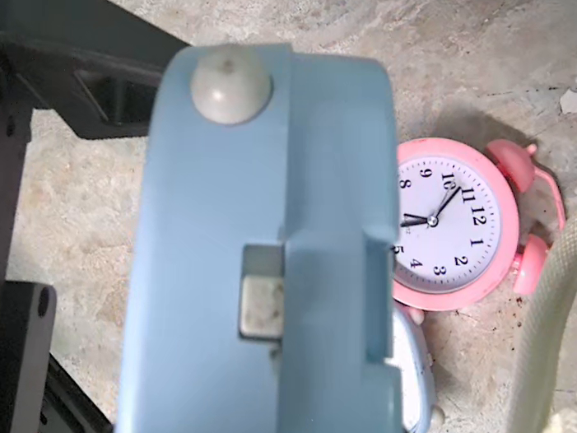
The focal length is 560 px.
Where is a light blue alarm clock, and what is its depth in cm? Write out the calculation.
Location: (260, 334)
Opposite edges: (124, 337), (389, 343)
Apparent size = √((389 − 124)² + (343 − 337)²) = 265 px
Actual size ≈ 3.8 cm
Distance from the camera = focal length × actual size ÷ apparent size = 560 × 3.8 ÷ 265 = 8.0 cm
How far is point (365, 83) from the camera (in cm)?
8.9
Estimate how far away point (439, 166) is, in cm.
37.7
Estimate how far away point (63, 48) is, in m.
0.122
